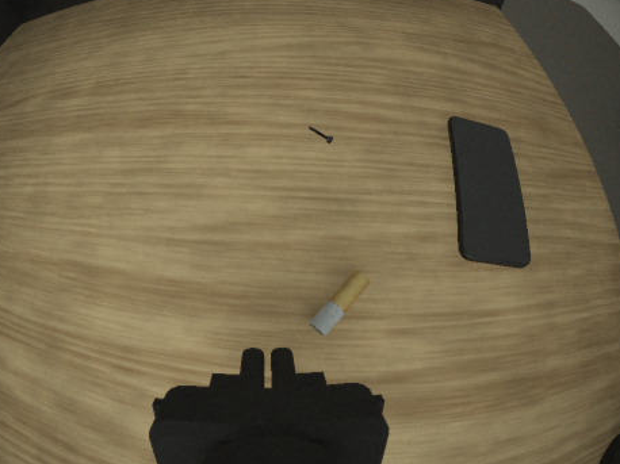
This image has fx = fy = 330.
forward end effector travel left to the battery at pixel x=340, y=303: 3.7 cm
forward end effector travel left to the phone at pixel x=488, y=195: 7.8 cm
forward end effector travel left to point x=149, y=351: 4.0 cm
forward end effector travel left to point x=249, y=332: 4.5 cm
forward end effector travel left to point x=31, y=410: 0.9 cm
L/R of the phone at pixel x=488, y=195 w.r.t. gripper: right
